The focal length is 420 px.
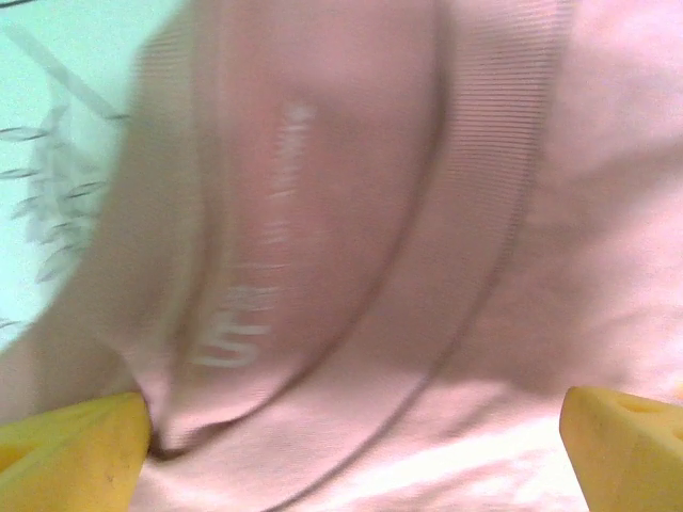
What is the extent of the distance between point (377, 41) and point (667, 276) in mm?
89

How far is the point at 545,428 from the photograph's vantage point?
0.348ft

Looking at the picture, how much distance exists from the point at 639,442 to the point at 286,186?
81mm

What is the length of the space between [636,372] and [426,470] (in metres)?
0.059

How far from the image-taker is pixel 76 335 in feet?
0.305

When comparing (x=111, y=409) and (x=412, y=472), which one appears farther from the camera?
(x=412, y=472)

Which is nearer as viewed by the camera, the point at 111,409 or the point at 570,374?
the point at 111,409

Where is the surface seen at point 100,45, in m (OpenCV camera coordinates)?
(-0.049, -0.043, 0.083)

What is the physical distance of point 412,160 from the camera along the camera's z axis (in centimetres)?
9.2

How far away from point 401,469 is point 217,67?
0.104m

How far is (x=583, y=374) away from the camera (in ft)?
0.342

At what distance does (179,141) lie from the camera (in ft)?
0.286

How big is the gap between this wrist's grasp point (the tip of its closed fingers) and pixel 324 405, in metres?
0.009

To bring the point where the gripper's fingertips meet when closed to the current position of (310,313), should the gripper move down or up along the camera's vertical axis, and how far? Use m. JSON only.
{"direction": "up", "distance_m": 0.021}

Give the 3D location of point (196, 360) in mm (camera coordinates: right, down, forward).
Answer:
(-34, 24, 96)

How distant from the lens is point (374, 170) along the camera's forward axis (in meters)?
0.091

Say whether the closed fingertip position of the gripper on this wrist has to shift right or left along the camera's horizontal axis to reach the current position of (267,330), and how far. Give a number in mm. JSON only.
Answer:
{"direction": "left", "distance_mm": 20}

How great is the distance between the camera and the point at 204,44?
0.276 ft

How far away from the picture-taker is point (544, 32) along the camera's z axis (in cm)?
8.9

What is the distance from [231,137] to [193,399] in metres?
0.061

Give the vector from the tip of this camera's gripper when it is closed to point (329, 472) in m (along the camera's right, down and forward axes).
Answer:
(-0.006, 0.020, 0.010)

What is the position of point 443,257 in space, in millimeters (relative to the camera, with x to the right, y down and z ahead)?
(23, 0, 96)

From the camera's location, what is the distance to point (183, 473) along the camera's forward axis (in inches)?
3.95

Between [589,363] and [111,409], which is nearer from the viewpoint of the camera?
[111,409]
